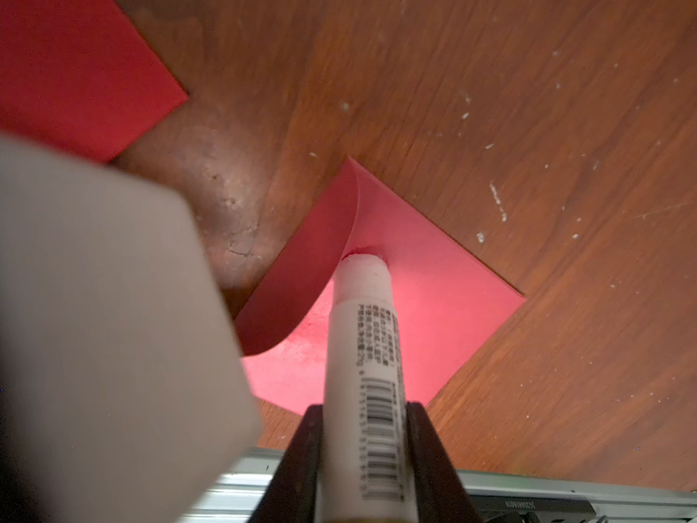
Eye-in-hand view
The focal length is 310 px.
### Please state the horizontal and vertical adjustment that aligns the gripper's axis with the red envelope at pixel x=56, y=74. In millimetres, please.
86 millimetres to the left, 90 millimetres up.

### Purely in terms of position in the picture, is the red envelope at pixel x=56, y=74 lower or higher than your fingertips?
Higher.

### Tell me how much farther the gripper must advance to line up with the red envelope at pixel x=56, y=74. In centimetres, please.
About 3.1 centimetres.

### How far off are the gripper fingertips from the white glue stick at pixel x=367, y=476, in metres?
About 0.030 metres.

